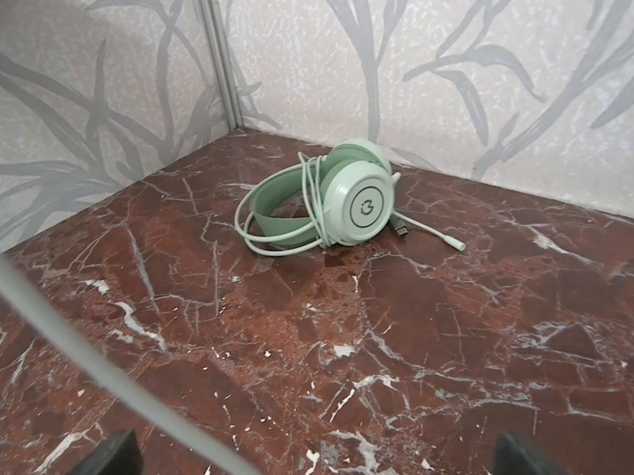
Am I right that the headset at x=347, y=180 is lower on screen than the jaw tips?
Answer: no
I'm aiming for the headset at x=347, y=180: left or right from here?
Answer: right
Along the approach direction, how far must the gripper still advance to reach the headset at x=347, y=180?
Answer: 0.355m
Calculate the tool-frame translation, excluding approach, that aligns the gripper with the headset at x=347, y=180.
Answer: 0.049m to the right, 0.046m down
